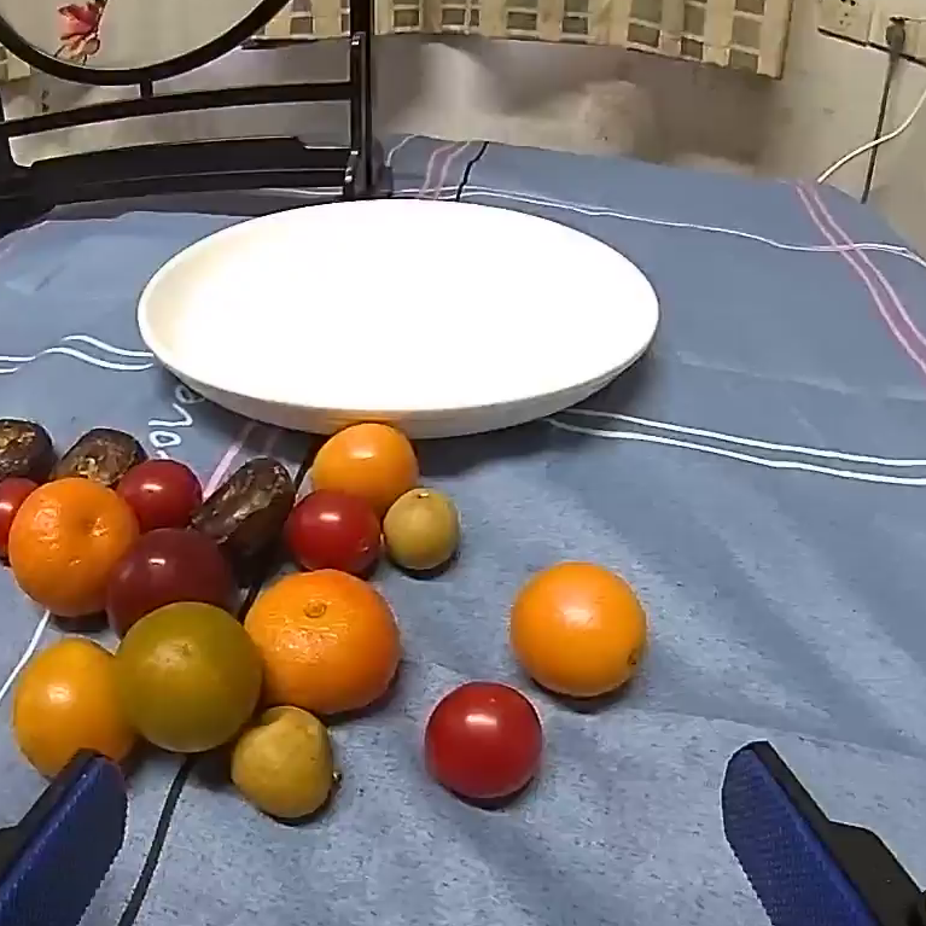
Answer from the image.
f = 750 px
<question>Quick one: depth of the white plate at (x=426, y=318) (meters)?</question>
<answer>0.381 m</answer>
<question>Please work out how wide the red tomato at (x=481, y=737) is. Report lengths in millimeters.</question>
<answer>29 mm</answer>
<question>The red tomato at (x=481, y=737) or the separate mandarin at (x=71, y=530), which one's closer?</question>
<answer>the red tomato</answer>
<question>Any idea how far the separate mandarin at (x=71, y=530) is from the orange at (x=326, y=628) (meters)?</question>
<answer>0.091 m</answer>
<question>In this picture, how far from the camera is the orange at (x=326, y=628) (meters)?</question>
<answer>0.192 m</answer>
